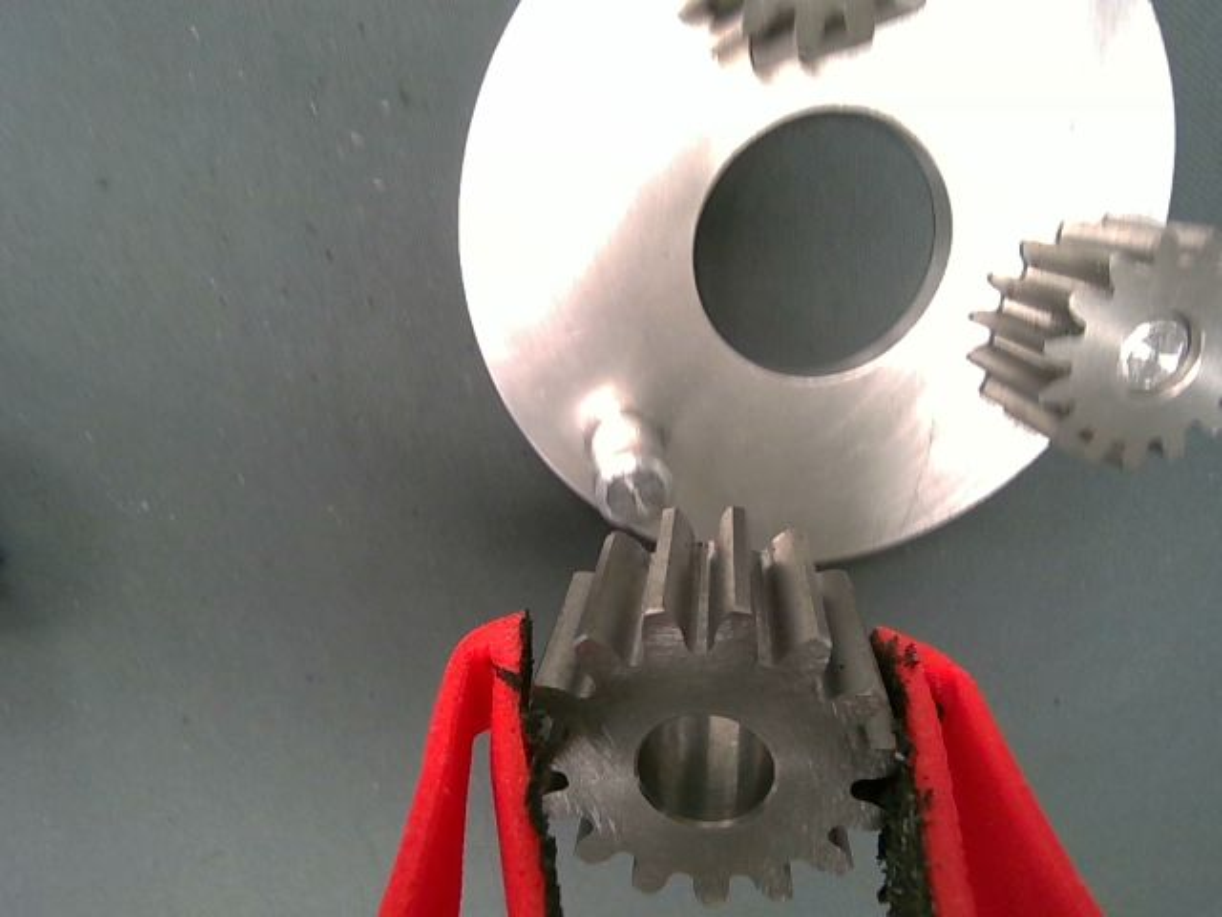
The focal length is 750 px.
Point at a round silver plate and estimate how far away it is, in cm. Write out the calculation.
Pixel: (592, 249)
Edge pixels: (816, 73), (816, 551)
Apparent size = 551 - 73 = 478 px
Physical size ≈ 9.8 cm
Distance = focal length * physical size / apparent size = 750 * 9.8 / 478 = 15.4 cm
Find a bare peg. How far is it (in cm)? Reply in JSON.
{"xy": [629, 459], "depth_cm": 14.7}
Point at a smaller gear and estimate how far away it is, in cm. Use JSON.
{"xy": [703, 761], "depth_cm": 8.9}
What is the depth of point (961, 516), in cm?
17.8
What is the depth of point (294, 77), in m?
0.131
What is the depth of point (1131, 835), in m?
0.232
